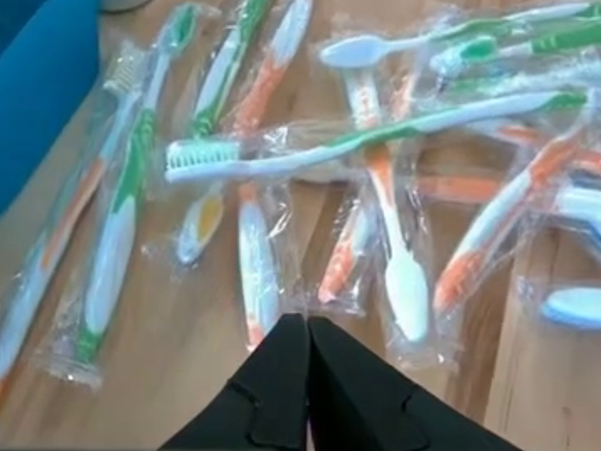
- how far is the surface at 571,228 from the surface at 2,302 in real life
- roughly 0.251 m
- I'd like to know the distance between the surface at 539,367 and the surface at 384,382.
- roughly 0.184 m
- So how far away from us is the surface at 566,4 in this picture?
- roughly 0.331 m
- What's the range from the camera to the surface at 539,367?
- roughly 0.232 m
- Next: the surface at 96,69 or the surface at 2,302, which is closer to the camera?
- the surface at 2,302
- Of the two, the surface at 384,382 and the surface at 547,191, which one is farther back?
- the surface at 547,191
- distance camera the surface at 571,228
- roughly 0.259 m
